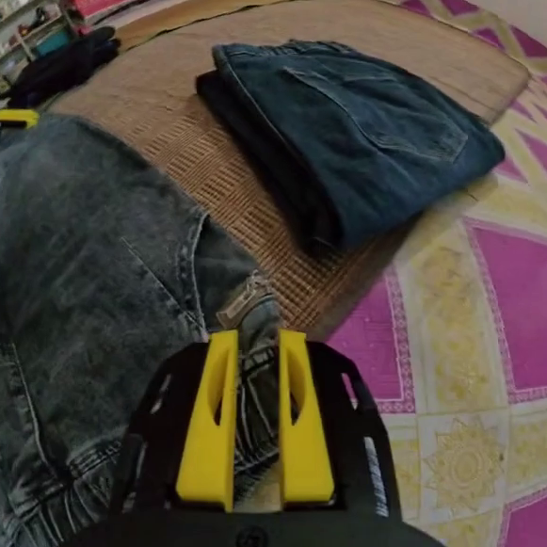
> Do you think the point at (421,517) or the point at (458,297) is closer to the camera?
the point at (421,517)
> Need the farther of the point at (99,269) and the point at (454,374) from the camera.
the point at (99,269)
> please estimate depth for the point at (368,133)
8.8 in
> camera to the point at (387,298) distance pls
7.9 in
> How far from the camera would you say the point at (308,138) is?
8.9 in
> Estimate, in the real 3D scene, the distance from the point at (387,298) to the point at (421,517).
6.8 in
